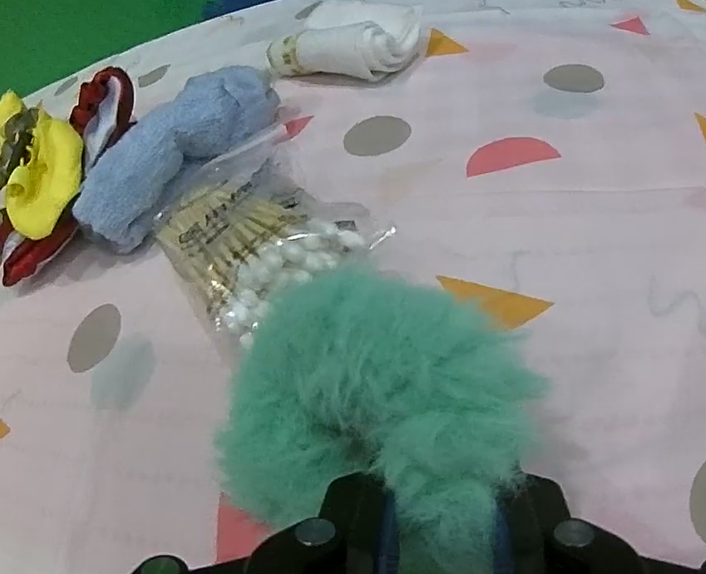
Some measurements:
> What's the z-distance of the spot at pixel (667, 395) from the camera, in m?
0.116 m
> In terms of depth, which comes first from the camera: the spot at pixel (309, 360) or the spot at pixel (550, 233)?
the spot at pixel (309, 360)
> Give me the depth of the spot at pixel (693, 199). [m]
0.156 m
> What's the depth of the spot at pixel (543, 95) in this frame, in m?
0.219 m
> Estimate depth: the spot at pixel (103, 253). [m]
0.230 m
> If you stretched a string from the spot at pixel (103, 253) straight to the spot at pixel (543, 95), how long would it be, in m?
0.224 m
